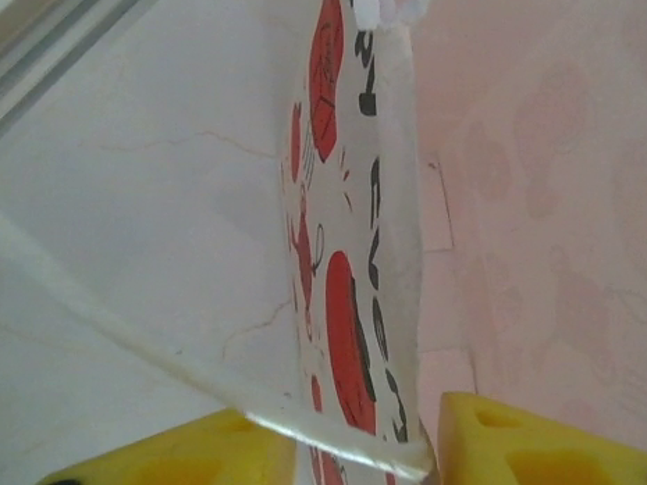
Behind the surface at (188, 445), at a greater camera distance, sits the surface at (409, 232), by 1.0 inches.
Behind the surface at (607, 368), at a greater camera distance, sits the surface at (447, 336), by 5.1 inches.
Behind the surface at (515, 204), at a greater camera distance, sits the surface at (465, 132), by 1.7 inches.
